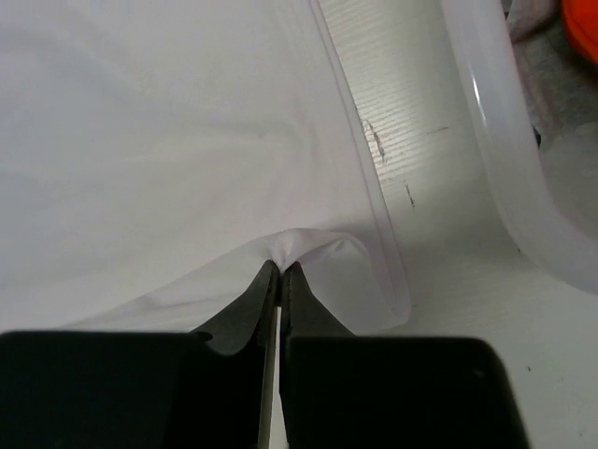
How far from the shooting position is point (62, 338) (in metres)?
0.034

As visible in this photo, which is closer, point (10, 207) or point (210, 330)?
point (210, 330)

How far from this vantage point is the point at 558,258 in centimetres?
9.5

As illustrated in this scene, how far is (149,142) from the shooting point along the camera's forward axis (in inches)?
9.33

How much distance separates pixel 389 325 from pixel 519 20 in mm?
158

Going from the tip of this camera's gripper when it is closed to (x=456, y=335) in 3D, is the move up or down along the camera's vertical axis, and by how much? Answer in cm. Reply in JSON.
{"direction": "down", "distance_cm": 4.3}

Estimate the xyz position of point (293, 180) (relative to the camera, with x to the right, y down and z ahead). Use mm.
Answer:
(-3, -30, 217)

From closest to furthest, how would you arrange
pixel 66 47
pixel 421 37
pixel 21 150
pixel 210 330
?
pixel 210 330
pixel 421 37
pixel 66 47
pixel 21 150

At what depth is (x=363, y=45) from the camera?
0.198 m

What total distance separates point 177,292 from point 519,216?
21.0cm

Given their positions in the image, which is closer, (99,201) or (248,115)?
(248,115)

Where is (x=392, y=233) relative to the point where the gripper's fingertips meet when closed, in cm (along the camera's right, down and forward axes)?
(5.9, -1.5, 5.7)

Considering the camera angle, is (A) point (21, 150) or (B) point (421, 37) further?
(A) point (21, 150)

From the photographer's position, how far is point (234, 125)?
0.727 feet

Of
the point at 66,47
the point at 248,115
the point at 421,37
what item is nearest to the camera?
the point at 421,37

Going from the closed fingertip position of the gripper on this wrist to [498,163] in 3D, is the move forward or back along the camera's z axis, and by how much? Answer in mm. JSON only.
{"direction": "back", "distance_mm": 49}

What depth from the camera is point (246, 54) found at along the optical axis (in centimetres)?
21.4

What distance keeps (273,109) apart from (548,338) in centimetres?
19.8

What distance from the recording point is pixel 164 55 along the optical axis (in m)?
0.227

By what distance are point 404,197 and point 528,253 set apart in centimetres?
10.8

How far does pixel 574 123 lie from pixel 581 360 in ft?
0.401

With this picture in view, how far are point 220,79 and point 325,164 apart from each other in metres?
0.083

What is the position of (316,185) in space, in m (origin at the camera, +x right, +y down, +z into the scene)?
(0.010, -0.026, 0.214)

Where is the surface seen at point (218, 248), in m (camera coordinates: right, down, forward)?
(-0.052, 0.012, 0.234)

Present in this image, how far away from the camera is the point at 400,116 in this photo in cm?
19.8

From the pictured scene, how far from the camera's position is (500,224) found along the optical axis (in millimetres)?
193

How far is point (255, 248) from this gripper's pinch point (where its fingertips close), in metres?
0.082
